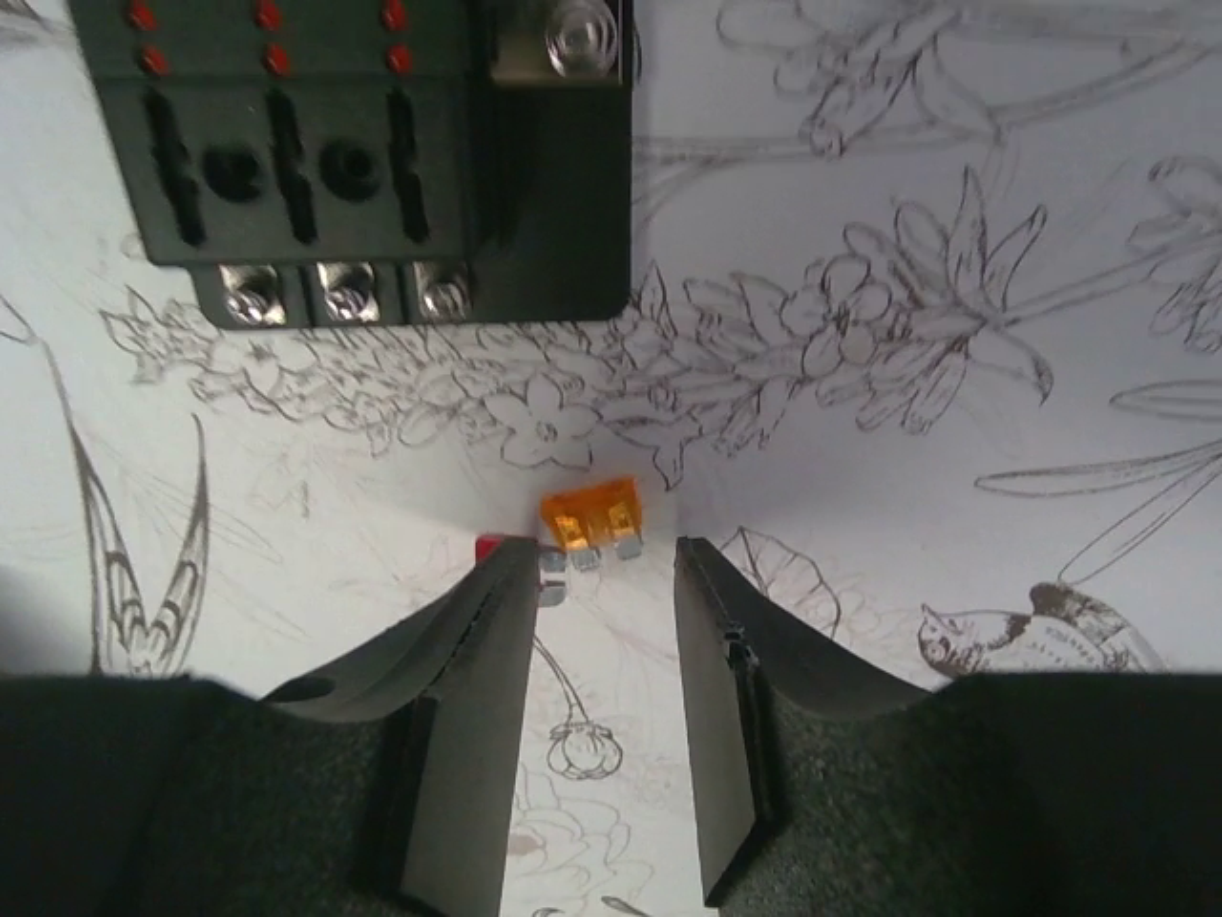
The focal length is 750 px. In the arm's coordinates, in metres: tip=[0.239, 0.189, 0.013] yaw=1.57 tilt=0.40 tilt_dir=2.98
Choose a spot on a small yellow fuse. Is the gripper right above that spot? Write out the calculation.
Small yellow fuse: pixel (596, 516)
Going straight down, the gripper lands at: (587, 545)
Error right in the picture ≈ 0.002 m
Error up in the picture ≈ 0.006 m
Picture right, in the arm's axes = (cos(yaw), sin(yaw)) = (cos(1.57), sin(1.57)) = (0.001, 1.000)
Picture up, in the arm's axes = (-sin(yaw), cos(yaw)) = (-1.000, 0.001)
Move = error right * picture right + error up * picture up = 0.002 * (0.001, 1.000) + 0.006 * (-1.000, 0.001) = (-0.006, 0.002) m
Target = tip + move = (0.239, 0.189) + (-0.006, 0.002) = (0.233, 0.191) m
Distance to move = sqrt((-0.006)^2 + 0.002^2) = 0.006 m
Lined up (within 0.02 m)? 0.006 < 0.02, so yes
